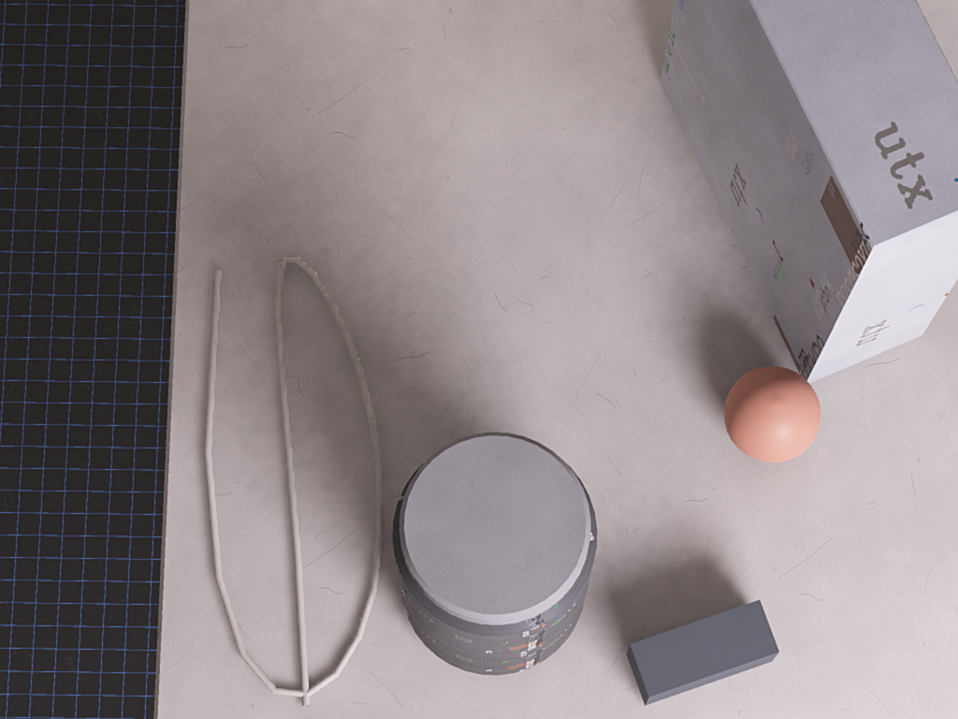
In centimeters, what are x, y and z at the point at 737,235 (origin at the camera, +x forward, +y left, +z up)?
(118.6, -11.8, 5.6)

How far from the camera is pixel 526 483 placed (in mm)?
1022

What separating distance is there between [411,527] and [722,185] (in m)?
0.252

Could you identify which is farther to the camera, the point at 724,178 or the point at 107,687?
the point at 107,687

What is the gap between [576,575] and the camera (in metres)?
1.015

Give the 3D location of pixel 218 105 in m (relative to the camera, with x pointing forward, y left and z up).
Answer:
(1.212, 0.121, 0.118)

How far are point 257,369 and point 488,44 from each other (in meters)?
0.189

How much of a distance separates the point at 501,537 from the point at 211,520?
191 millimetres

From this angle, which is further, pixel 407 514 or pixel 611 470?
pixel 611 470

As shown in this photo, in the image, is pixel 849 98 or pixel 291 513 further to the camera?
pixel 291 513

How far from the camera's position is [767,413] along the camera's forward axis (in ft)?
3.711

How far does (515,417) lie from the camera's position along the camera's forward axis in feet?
3.852

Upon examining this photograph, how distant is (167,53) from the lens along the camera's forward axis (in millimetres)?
2007

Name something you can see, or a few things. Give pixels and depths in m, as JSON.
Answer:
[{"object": "jar", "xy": [494, 552], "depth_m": 1.016}, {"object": "ball", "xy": [772, 414], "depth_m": 1.131}]

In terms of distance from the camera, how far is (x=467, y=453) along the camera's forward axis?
102.6 cm

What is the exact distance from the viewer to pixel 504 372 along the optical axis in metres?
1.179

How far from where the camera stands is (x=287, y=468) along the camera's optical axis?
116.5 cm

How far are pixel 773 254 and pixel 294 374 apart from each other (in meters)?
0.223
